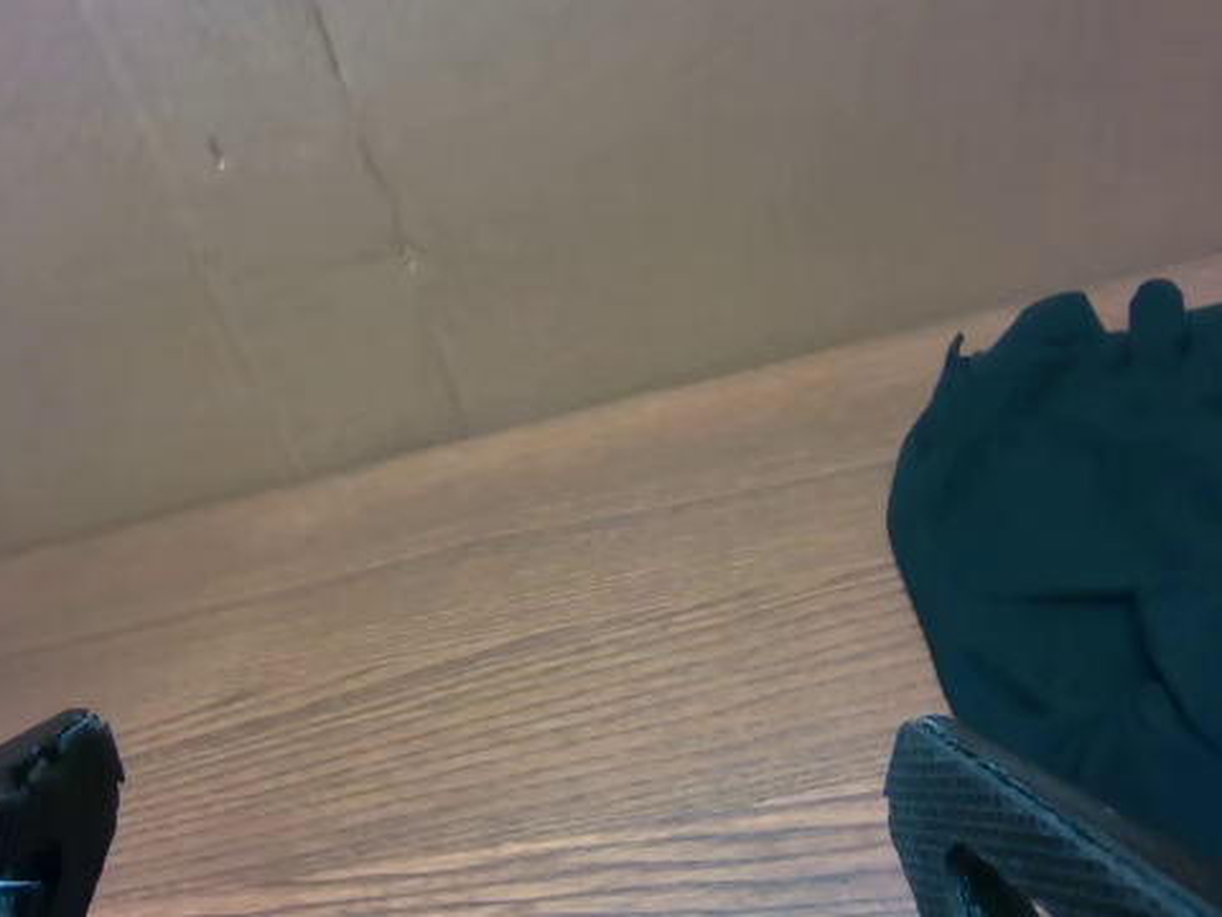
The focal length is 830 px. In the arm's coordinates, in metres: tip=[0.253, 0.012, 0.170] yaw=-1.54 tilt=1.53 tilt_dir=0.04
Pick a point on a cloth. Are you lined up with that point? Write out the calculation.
Cloth: pixel (1106, 508)
Where the gripper would land if lowered vertically: below the picture
Offset right in the picture: about 0.222 m
Offset up in the picture: about 0.243 m
Picture right, in the arm's axes = (cos(yaw), sin(yaw)) = (cos(-1.54), sin(-1.54)) = (0.031, -1.000)
Picture up, in the arm's axes = (-sin(yaw), cos(yaw)) = (1.000, 0.031)
Move = offset right * picture right + offset up * picture up = 0.222 * (0.031, -1.000) + 0.243 * (1.000, 0.031) = (0.250, -0.214) m
Target = tip + move = (0.253, 0.012) + (0.250, -0.214) = (0.503, -0.202) m
Distance to move = sqrt(0.250^2 + (-0.214)^2) = 0.329 m
Lined up (within 0.02 m)? 0.329 >= 0.02, so no
